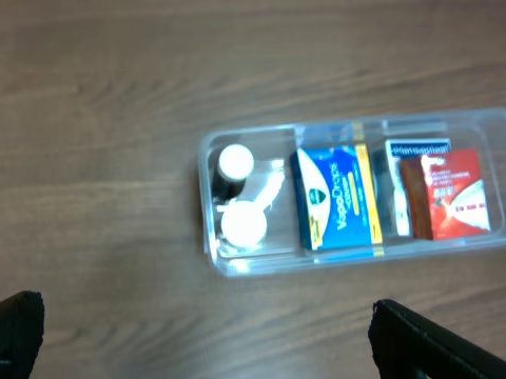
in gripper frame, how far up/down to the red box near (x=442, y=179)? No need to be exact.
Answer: It's 0.07 m down.
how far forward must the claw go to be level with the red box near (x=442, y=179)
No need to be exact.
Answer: About 0.24 m, forward only.
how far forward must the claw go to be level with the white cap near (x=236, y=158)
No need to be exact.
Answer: About 0.20 m, forward only.
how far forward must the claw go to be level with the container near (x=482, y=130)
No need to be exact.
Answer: About 0.28 m, forward only.
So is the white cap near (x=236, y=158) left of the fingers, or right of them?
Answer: Right!
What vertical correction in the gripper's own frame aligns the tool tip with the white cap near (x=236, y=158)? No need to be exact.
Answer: Go 0.03 m down.
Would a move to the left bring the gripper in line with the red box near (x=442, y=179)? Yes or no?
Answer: No
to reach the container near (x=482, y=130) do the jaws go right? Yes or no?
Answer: Yes
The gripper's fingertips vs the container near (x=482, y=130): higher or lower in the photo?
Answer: In the photo, the gripper's fingertips appear lower than the container near (x=482, y=130).
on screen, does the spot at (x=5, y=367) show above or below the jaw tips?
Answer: The spot at (x=5, y=367) appears below the jaw tips in the frame.
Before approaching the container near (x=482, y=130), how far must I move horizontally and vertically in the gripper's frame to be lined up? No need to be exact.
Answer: It's 0.29 m right and 0.03 m down.
